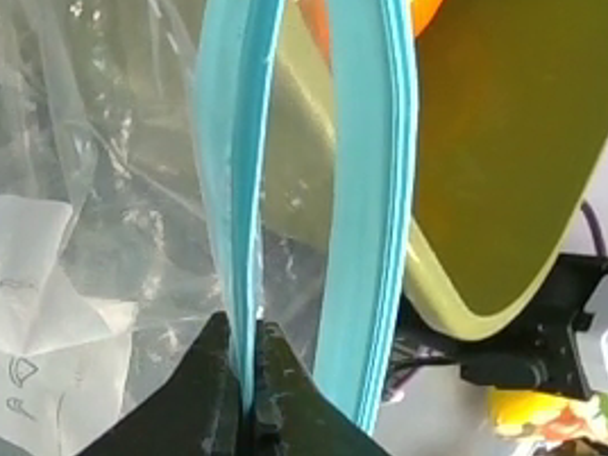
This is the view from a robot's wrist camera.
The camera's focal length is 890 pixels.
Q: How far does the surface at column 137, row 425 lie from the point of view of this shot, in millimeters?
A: I'd estimate 94 millimeters.
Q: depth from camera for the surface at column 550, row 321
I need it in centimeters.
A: Looks like 53.7 centimeters.
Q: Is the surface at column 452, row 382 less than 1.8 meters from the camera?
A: yes
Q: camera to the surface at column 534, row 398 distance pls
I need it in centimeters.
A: It's about 83.3 centimeters away.
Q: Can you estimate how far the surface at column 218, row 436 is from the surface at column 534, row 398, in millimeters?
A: Close to 784 millimeters.
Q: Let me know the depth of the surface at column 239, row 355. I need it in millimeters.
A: The camera is 120 millimeters from the surface at column 239, row 355.
